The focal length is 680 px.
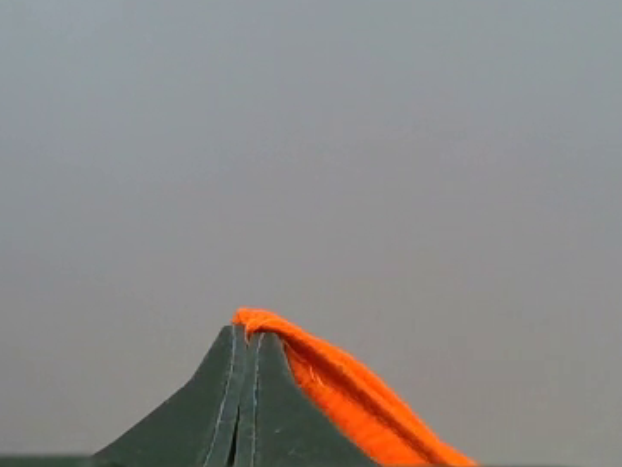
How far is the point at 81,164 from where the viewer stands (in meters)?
0.50

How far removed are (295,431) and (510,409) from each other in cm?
56.8

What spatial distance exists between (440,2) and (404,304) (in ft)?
0.77

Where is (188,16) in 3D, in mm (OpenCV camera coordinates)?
(-86, -151, 472)

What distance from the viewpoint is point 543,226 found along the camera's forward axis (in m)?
0.55

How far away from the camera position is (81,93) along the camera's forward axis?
484 mm

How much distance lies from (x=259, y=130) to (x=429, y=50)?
0.14 metres

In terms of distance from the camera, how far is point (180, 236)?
530 millimetres

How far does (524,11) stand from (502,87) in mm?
54

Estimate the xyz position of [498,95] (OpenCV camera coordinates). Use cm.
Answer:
(13.8, -10.1, 50.7)

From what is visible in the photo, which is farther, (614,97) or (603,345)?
(603,345)

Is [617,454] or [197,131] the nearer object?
[197,131]

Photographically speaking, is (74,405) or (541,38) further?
(74,405)

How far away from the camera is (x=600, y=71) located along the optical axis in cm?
50.5

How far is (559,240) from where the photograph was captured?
550mm

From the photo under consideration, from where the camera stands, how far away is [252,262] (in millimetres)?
543

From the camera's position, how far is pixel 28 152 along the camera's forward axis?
0.50m
